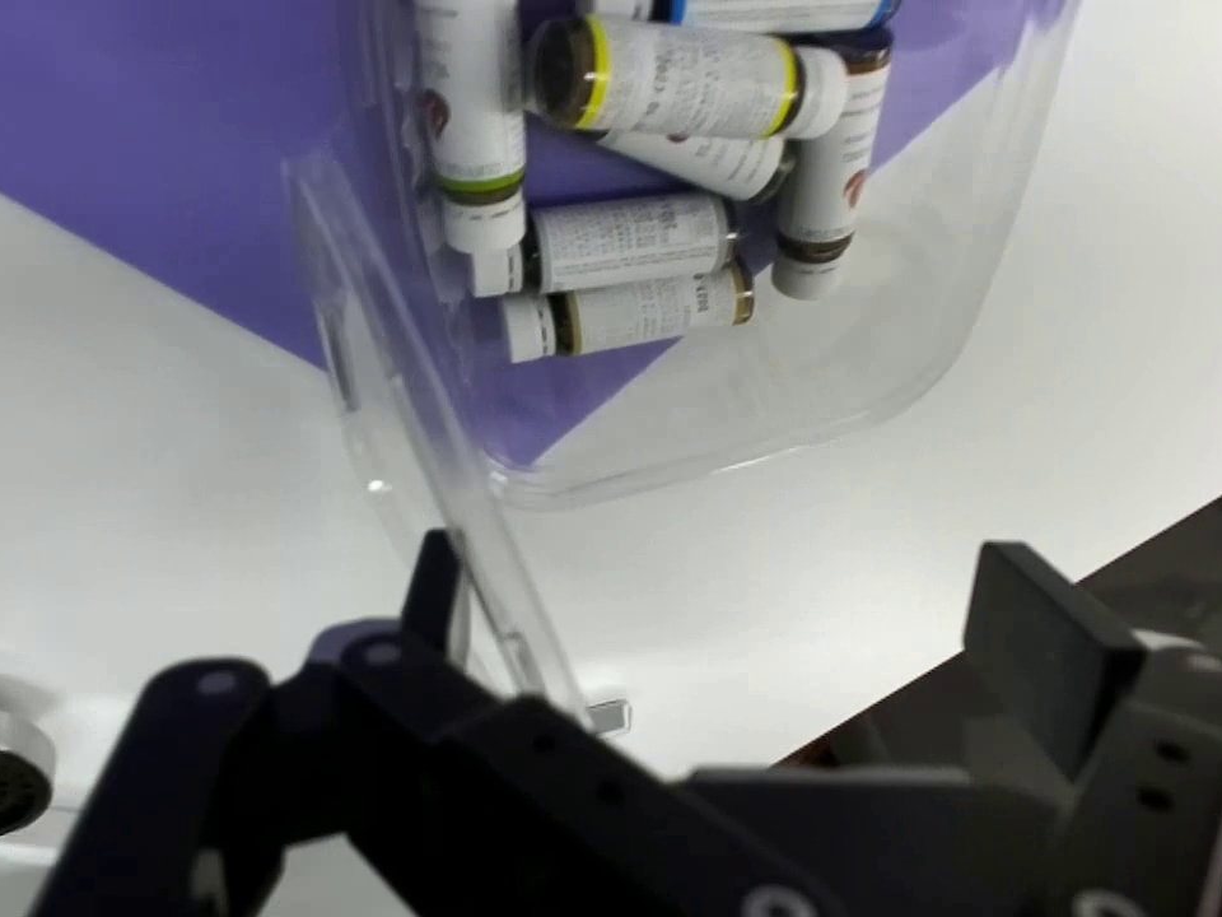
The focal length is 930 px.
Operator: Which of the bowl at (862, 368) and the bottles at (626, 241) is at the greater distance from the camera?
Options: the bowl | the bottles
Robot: the bowl
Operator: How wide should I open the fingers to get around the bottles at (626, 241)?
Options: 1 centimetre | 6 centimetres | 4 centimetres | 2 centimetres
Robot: 2 centimetres
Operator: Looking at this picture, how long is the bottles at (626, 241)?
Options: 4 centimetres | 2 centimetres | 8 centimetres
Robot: 8 centimetres
